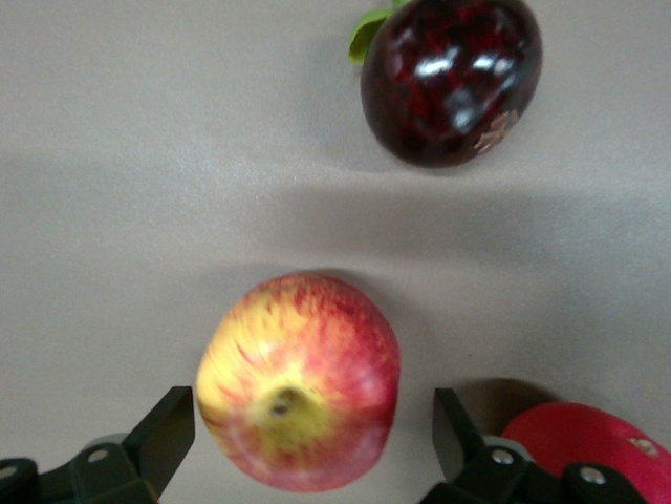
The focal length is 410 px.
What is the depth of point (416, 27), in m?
0.126
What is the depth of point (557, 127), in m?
0.173
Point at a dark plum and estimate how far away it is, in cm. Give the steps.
Pixel: (451, 72)
Edges: (361, 83), (536, 83)
Span in pixels = 536 - 361 = 175 px
Physical span ≈ 5.8 cm
Distance = focal length * physical span / span in pixels = 410 * 5.8 / 175 = 13.6 cm
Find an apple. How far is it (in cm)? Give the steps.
Pixel: (299, 373)
Edges: (266, 484), (334, 278)
Span in pixels = sqrt((334 - 266)^2 + (484 - 278)^2) = 217 px
Physical span ≈ 7.2 cm
Distance = focal length * physical span / span in pixels = 410 * 7.2 / 217 = 13.6 cm
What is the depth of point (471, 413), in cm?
19.1
